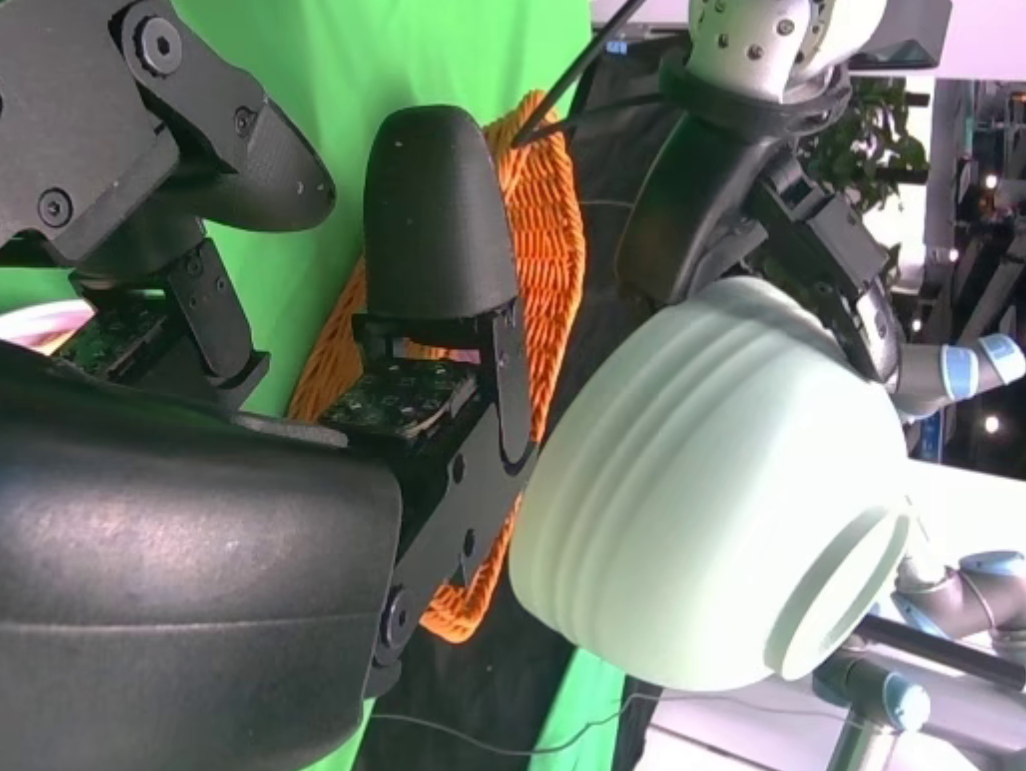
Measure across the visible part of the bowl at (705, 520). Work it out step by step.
Actual size ≈ 15.7 cm
Opposite edges: (599, 653), (841, 358)
Size in the image = √((841 - 599)² + (653 - 358)²) = 382 px
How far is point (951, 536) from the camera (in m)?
1.590
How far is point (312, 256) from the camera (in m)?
0.398
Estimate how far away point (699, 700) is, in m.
1.595
